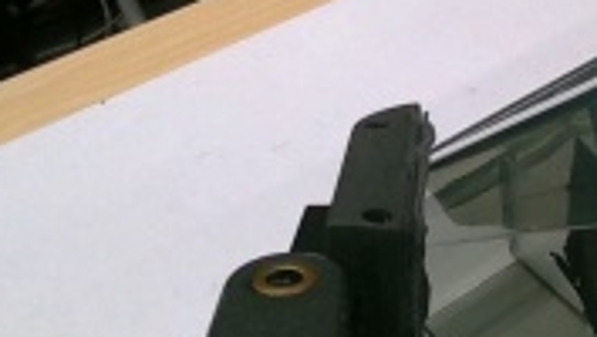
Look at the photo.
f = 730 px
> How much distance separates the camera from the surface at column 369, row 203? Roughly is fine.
8 cm.
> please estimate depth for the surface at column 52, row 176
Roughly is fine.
31 cm.
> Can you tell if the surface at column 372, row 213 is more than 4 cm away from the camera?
Yep.
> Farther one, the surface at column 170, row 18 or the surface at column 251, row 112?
The surface at column 170, row 18.
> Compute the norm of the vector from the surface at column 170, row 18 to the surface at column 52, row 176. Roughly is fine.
15 cm.
